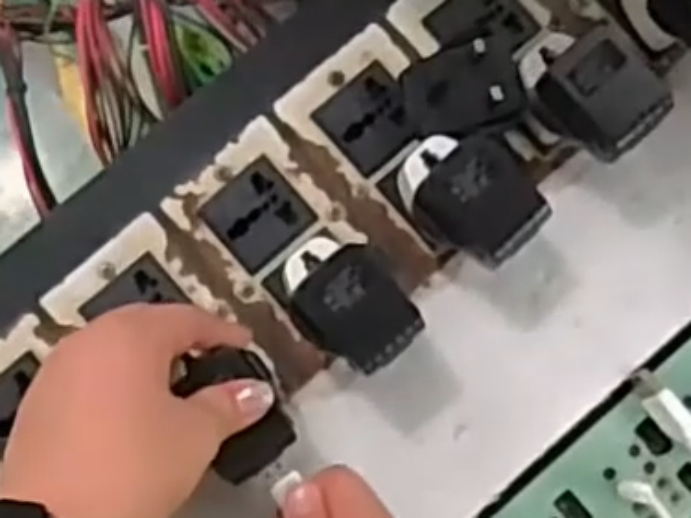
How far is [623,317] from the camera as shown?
0.524 m

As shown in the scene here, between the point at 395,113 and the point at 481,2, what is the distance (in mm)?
67

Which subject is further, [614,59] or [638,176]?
[638,176]

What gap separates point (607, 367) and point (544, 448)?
0.047 metres

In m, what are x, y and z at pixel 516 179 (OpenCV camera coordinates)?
(0.072, -0.033, 0.479)

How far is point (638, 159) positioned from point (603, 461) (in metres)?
0.141

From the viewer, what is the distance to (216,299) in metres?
0.513

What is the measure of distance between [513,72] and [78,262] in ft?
0.700

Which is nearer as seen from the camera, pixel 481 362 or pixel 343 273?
pixel 343 273

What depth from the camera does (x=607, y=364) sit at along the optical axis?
0.518 meters

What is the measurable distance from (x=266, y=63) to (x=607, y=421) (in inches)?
9.10

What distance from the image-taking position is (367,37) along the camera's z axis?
535 millimetres

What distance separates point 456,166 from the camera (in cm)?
47.5

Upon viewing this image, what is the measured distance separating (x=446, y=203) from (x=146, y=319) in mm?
135

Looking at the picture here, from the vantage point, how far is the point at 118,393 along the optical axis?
0.402 m

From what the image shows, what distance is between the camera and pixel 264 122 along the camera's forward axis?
0.528m

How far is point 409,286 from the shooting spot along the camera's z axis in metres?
0.518

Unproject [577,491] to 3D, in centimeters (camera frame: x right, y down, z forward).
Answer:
(10.7, 10.7, 52.0)

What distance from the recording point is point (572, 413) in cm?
51.5

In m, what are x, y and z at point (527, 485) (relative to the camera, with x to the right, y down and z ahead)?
(0.083, 0.103, 0.514)
